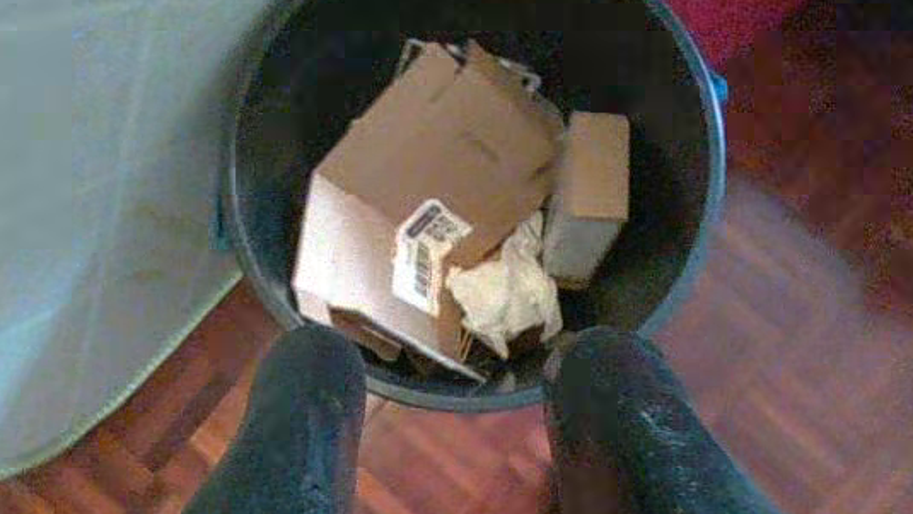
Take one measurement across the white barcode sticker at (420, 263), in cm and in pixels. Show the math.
Real span ≈ 6.4 cm
Edge pixels: (406, 301), (443, 206)
Span in the image = √((443 - 406)² + (301 - 206)²) = 102 px
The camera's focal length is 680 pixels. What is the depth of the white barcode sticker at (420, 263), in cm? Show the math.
Distance from the camera = focal length · real span / span in the image = 680 · 6.4 / 102 = 42.7 cm
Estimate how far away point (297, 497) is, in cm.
6.3
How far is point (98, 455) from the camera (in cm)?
55.3
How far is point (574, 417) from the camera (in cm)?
8.8
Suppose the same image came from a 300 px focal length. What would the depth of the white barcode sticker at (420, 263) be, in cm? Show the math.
Distance from the camera = focal length · real span / span in the image = 300 · 6.4 / 102 = 18.8 cm
